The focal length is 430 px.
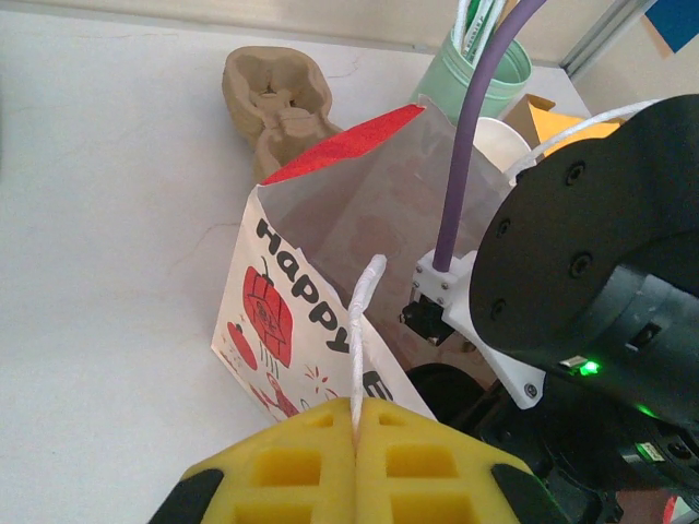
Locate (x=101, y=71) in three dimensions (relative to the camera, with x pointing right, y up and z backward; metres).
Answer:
(-0.281, 0.214, -0.479)

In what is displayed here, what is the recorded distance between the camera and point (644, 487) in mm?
156

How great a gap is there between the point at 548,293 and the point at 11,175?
18.75 inches

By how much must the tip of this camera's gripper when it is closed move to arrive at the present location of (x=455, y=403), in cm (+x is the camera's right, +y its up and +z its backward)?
(6.7, -5.7, -18.5)

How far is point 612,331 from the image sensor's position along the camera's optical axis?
88 millimetres

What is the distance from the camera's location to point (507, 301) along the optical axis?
0.370 ft

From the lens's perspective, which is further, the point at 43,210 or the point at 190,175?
the point at 190,175

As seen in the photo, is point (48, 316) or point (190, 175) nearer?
point (48, 316)

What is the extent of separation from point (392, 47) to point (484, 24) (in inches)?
9.86

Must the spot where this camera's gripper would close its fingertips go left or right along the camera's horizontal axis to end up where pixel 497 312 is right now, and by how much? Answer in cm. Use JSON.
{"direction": "right", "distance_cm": 3.8}

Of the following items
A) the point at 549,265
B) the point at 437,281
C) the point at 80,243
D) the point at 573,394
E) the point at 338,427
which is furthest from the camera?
the point at 80,243

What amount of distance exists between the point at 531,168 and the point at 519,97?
69.2 centimetres

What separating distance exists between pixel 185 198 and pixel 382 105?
31.3 cm

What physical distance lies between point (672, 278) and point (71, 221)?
451 mm

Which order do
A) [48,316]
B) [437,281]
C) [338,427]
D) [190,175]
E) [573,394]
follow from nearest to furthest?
[338,427] < [573,394] < [437,281] < [48,316] < [190,175]

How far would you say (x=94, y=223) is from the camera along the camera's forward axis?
0.401 meters

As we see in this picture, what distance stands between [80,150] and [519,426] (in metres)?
0.462

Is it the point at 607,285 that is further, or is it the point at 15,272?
the point at 15,272

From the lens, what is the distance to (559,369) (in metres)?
0.101

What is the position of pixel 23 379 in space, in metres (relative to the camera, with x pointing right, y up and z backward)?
(-0.254, -0.092, -0.330)

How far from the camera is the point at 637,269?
0.083 meters

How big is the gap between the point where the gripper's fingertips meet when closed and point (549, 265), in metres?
0.058

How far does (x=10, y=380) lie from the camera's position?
0.327 meters

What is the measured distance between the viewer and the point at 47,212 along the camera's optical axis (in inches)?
15.43

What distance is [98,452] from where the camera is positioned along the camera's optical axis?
325 mm

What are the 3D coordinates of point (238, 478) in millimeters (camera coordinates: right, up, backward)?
(-16, -31, -61)

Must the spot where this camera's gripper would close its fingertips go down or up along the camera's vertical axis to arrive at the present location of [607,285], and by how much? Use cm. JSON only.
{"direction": "up", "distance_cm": 3.0}
